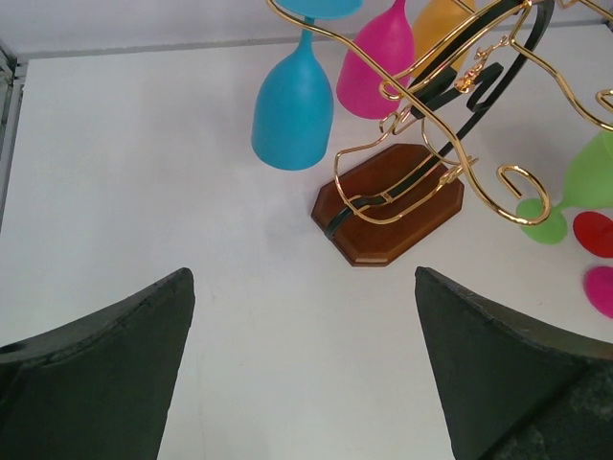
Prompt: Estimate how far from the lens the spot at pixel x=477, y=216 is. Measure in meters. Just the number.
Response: 0.531

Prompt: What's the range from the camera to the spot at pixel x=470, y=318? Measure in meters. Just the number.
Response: 0.099

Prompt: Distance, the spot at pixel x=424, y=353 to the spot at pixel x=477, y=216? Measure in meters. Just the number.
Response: 0.217

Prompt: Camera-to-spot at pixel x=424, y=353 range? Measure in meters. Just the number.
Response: 0.436

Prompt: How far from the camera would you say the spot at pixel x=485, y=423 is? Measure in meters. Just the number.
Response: 0.092

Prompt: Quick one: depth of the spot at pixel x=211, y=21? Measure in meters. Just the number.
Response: 0.622

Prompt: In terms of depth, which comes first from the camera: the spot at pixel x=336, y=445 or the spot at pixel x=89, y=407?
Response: spot at pixel x=89, y=407

